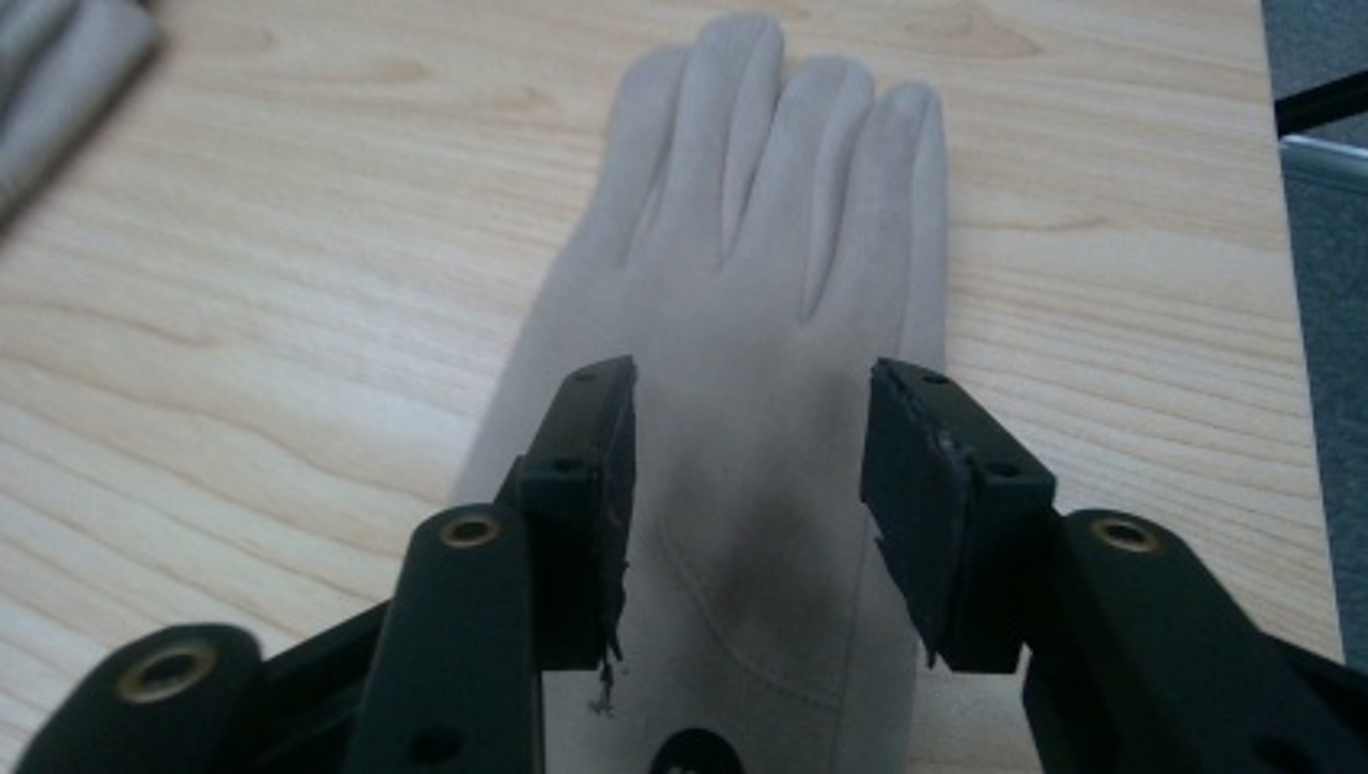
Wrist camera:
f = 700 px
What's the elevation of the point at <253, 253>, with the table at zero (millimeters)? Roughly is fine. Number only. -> 0
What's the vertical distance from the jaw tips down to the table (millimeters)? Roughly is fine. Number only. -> 28
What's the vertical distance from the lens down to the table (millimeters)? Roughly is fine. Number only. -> 130
